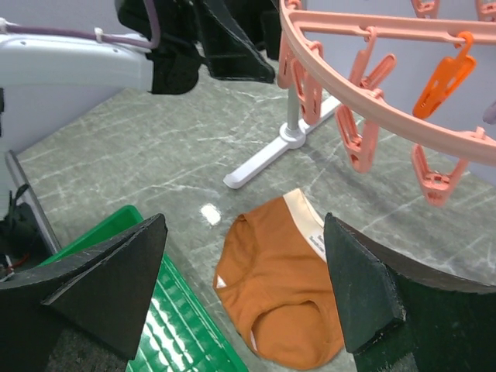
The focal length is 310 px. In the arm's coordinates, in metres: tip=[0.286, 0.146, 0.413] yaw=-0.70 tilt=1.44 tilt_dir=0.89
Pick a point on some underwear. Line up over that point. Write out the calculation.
Underwear: at (273, 287)
Going straight down, the gripper lands at: (282, 328)
Gap right in the picture ≈ -0.014 m
Gap up in the picture ≈ 0.065 m
Picture right, in the arm's axes = (cos(yaw), sin(yaw)) = (cos(-0.70), sin(-0.70)) = (0.765, -0.644)
Picture up, in the arm's axes = (-sin(yaw), cos(yaw)) = (0.644, 0.765)
Move = gap right × picture right + gap up × picture up = -0.014 × (0.765, -0.644) + 0.065 × (0.644, 0.765) = (0.031, 0.059) m
New position = tip + move = (0.286, 0.146) + (0.031, 0.059) = (0.317, 0.205) m
Length of the move = √(0.031² + 0.059²) = 0.067 m
Lined up before the move (within 0.02 m)? 0.067 ≥ 0.02, so no
